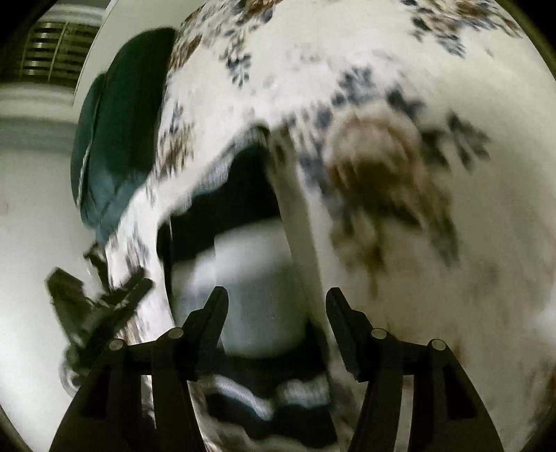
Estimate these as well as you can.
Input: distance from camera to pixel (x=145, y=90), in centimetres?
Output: 40.3 cm
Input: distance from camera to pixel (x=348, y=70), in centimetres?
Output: 16.3 cm
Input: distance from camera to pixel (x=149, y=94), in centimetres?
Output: 41.7 cm
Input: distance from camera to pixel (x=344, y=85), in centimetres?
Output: 17.1 cm
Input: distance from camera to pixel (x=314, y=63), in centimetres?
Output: 18.4 cm
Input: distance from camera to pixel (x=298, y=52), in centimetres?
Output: 19.2 cm
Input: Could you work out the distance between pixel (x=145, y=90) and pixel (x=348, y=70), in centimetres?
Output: 55.2 cm
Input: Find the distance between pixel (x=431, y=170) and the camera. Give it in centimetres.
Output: 13.8 cm
